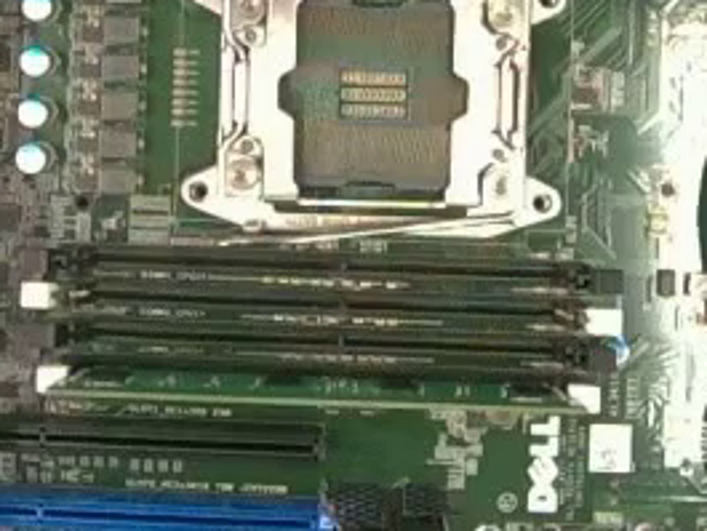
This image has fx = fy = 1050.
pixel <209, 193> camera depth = 294 millimetres
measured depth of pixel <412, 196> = 290 millimetres
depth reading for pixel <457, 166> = 288 millimetres
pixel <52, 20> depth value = 286 millimetres
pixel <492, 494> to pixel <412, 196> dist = 86 millimetres
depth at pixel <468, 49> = 285 millimetres
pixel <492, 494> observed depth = 303 millimetres
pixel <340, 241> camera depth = 294 millimetres
